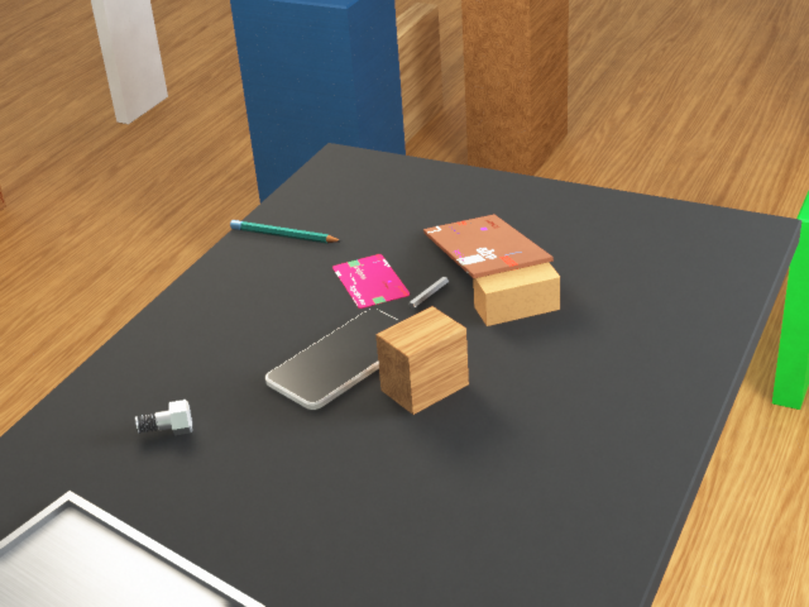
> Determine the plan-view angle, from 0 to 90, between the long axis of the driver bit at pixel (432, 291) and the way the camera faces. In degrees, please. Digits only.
41
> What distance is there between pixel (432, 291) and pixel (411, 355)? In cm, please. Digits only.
19.2
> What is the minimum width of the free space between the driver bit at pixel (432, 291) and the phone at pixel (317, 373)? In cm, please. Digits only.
2.7
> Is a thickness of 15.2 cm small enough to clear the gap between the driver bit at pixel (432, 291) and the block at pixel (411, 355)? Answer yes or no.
no
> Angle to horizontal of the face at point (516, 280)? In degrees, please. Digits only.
2
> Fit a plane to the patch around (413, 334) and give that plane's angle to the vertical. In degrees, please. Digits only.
90
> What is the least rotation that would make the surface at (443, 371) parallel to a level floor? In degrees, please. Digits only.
90
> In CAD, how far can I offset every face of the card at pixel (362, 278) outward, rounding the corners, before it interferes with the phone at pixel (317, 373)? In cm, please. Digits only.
1.5
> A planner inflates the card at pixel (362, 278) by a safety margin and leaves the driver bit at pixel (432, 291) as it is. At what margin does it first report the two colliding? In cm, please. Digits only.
1.3
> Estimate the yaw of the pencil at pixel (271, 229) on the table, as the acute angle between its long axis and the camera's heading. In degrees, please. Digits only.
66
